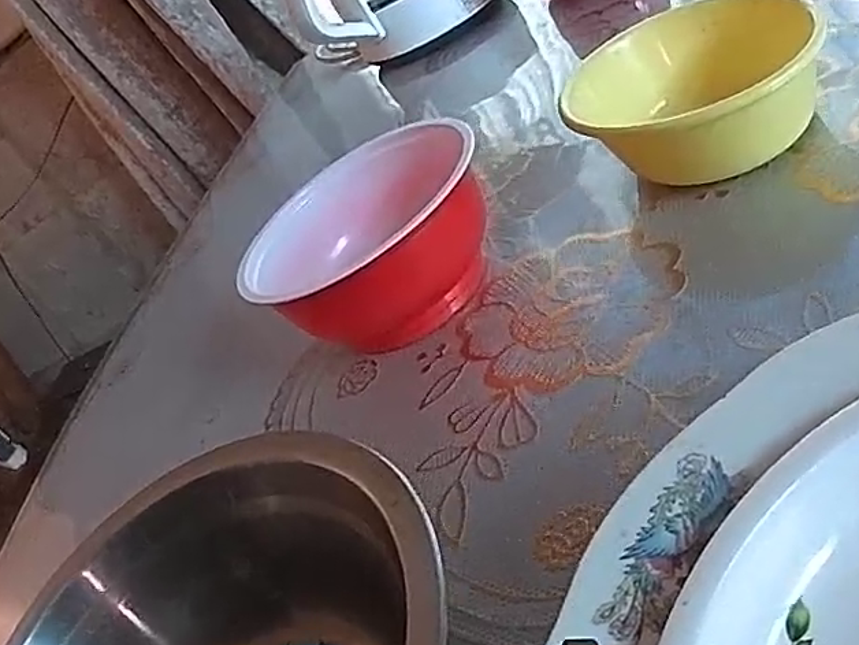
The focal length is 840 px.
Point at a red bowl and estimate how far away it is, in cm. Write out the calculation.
Location: (368, 299)
Endpoints: (285, 316), (476, 180)
Apparent size = √((476 - 285)² + (316 - 180)²) = 234 px
Real size ≈ 8.8 cm
Depth = focal length · real size / apparent size = 840 · 8.8 / 234 = 31.6 cm
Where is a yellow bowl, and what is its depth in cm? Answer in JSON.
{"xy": [732, 58], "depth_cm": 32.8}
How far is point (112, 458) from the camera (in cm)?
43.1
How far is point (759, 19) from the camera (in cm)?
31.1
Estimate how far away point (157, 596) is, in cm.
26.4
